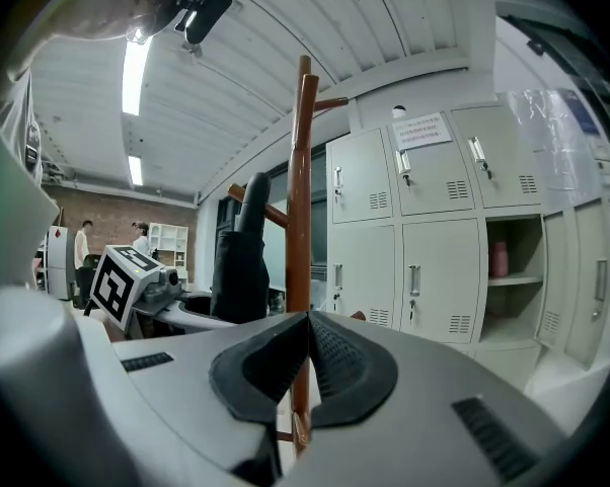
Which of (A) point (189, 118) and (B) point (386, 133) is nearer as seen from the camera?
(B) point (386, 133)

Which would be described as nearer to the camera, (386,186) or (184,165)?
(386,186)

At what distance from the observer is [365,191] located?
589 millimetres

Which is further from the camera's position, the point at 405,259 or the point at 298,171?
the point at 405,259

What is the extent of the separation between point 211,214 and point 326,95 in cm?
350.6

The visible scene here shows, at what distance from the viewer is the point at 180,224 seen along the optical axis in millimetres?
3578

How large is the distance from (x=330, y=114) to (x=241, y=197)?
1.673m

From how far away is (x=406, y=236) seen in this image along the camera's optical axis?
0.483m

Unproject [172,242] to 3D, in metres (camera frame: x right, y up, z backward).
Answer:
(-3.514, -0.007, -3.349)

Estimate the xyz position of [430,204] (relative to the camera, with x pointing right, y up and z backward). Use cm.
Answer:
(43.4, 13.4, -43.1)

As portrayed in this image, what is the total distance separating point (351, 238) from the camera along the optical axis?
0.620 metres

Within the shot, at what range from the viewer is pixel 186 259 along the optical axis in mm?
3658

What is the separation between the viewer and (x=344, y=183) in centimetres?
65.5

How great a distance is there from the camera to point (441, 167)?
39.6cm

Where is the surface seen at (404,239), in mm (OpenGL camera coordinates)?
(356, 12, -487)

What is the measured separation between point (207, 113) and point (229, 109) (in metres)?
0.308

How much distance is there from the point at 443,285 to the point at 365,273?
0.283 m

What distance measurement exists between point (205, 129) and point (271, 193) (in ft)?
4.549

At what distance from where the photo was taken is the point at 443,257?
400 mm

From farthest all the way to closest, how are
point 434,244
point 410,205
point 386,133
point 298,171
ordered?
point 386,133, point 410,205, point 434,244, point 298,171

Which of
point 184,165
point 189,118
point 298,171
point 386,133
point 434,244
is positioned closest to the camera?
point 298,171

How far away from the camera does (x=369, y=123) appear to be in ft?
3.346

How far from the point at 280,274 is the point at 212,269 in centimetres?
234.8
